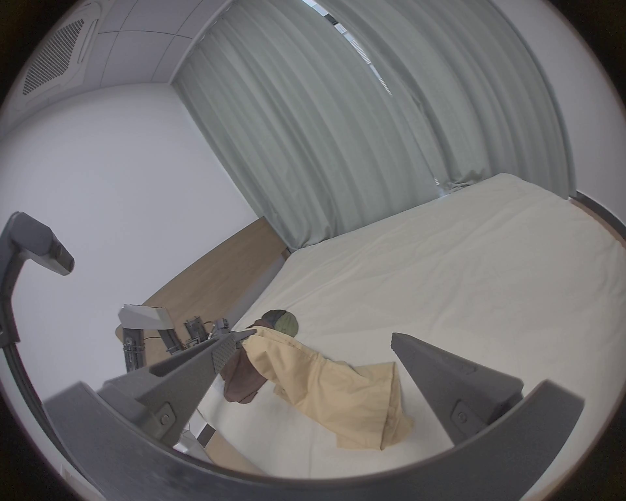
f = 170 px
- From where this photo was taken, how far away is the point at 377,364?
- Estimated at 37.6 cm.
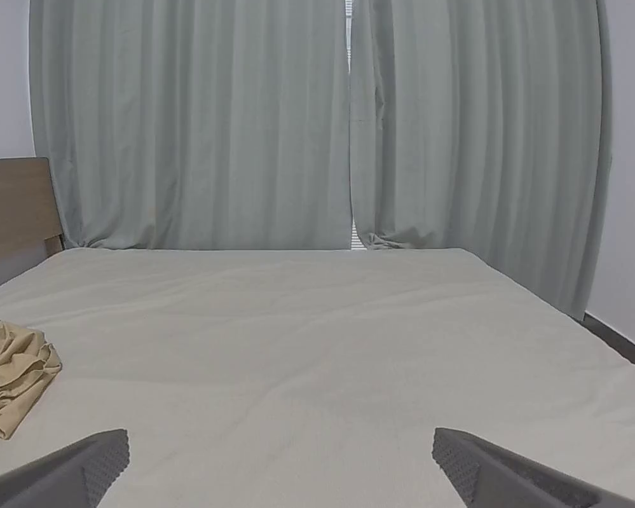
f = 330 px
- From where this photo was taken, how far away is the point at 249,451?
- Estimated at 39.8 cm.
